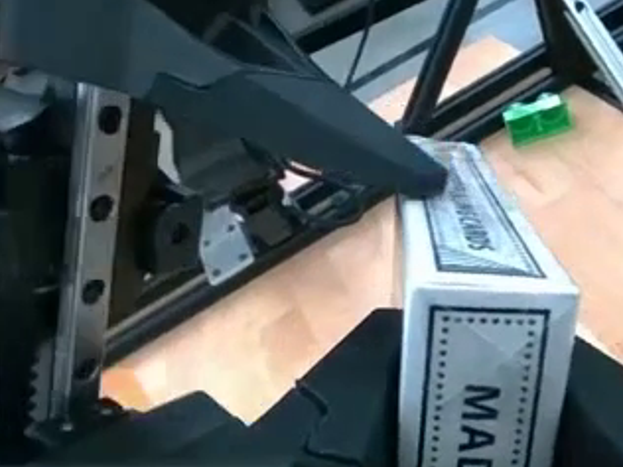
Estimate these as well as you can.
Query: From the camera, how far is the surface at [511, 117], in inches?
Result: Approx. 24.5 in
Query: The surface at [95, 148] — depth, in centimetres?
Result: Approx. 14.6 cm
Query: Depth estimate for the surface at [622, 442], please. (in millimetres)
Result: Approx. 59 mm
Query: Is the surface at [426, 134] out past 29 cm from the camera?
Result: Yes
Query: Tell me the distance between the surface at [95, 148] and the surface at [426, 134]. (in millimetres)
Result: Approx. 557 mm
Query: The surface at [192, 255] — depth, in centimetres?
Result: Approx. 17.8 cm
